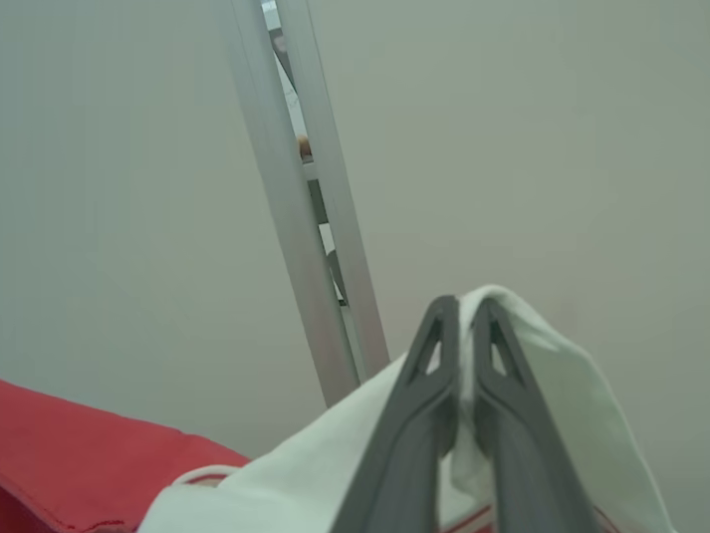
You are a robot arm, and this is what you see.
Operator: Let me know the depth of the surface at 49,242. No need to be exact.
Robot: 25 in
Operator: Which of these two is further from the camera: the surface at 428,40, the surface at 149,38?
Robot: the surface at 149,38
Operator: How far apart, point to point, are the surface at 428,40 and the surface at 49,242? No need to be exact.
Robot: 20 in
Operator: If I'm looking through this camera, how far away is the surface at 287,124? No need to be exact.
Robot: 19 in
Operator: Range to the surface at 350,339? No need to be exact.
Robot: 21 in
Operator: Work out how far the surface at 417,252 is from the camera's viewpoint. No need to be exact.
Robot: 19 in
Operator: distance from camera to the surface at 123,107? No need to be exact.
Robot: 22 in
